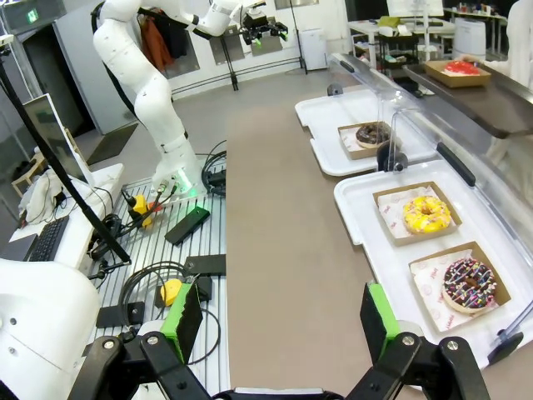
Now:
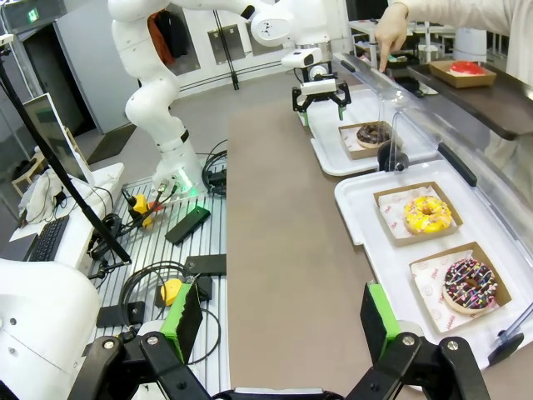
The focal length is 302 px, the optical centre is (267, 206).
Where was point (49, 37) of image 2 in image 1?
[49, 38]
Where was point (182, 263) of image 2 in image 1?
[182, 263]
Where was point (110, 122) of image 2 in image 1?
[110, 123]
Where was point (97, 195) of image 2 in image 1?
[96, 195]
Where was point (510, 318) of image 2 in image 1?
[510, 317]
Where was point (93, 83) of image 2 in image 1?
[93, 84]
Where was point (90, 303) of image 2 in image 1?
[90, 303]
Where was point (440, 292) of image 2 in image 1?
[439, 291]
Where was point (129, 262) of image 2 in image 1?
[129, 262]
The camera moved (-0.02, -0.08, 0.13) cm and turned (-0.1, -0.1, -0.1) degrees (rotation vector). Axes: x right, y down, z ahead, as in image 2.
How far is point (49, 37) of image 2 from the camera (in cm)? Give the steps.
Match in image 1: (49, 38)
Lens distortion: too large to triangulate
Estimated depth ≈ 304.3 cm
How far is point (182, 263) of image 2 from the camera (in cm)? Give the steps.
Match in image 1: (182, 263)
Lens distortion: small
Without the rotation = (182, 263) rotated by (0.1, 0.1, 0.1) degrees = (182, 262)
Shift in y = 262 − 263 = -1 px, too small to triangulate
Estimated depth ≈ 80.0 cm
